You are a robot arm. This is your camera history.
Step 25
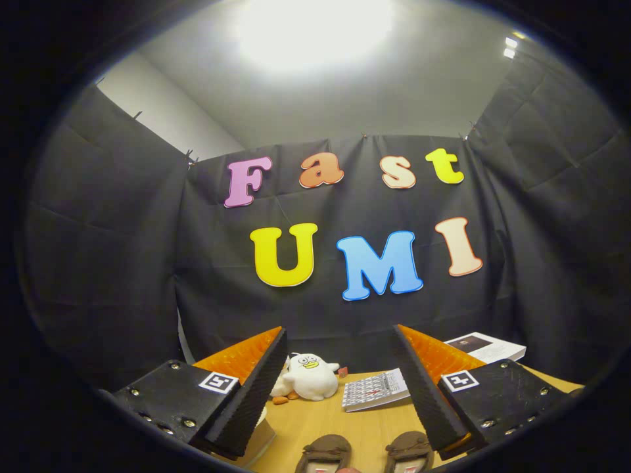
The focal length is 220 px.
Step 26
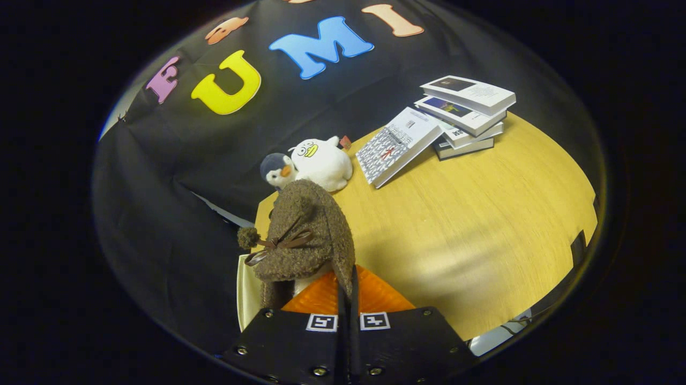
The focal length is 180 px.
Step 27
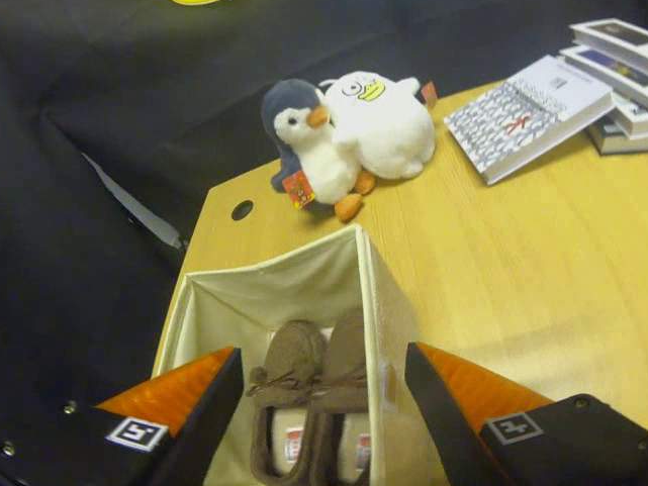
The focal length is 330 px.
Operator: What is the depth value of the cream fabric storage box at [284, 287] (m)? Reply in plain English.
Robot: The cream fabric storage box at [284, 287] is at a depth of 0.317m.
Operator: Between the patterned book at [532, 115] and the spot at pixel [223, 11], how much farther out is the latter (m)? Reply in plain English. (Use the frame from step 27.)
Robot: The front-to-back separation from the patterned book at [532, 115] back to the spot at pixel [223, 11] is 0.153m.
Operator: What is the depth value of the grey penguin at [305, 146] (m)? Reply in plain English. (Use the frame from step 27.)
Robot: The grey penguin at [305, 146] appears at a camera distance of 0.448m.
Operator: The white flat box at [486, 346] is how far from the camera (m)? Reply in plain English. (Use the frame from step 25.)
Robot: The range from the camera to the white flat box at [486, 346] is 0.393m.
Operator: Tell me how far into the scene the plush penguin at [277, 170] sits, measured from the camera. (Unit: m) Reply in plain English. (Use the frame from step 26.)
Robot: The estimated depth of the plush penguin at [277, 170] from the camera is 0.453m.
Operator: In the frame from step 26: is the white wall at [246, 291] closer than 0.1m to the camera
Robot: No
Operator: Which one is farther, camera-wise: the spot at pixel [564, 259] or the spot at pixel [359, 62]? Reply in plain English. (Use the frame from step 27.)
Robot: As for the spot at pixel [564, 259] and the spot at pixel [359, 62], the farther away is the spot at pixel [359, 62].
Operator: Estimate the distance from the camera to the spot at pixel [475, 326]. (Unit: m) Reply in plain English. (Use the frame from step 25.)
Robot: The distance from the camera to the spot at pixel [475, 326] is 0.688m.
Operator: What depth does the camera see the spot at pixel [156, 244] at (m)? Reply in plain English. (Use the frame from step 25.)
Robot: The depth of the spot at pixel [156, 244] is 0.922m.
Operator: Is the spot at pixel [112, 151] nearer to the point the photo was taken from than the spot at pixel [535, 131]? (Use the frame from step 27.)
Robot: No
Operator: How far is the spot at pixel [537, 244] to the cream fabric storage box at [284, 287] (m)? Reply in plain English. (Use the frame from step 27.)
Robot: The cream fabric storage box at [284, 287] lies at a distance from the spot at pixel [537, 244] of about 0.300m.
